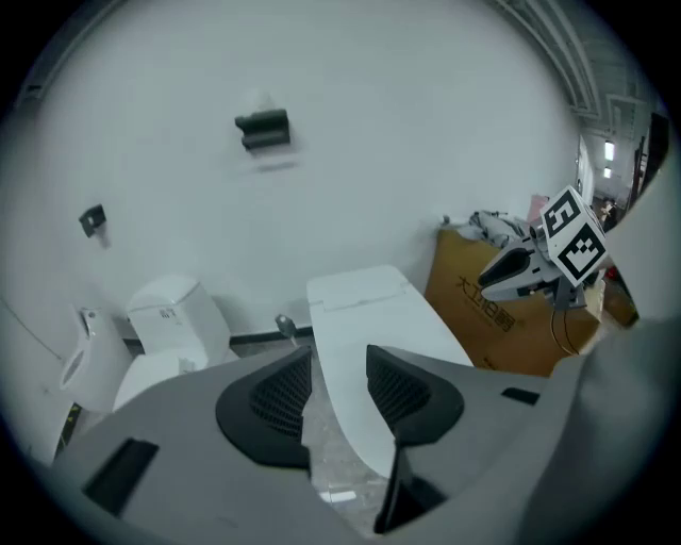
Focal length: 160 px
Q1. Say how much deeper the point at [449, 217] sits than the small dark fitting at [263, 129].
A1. 25.2 centimetres

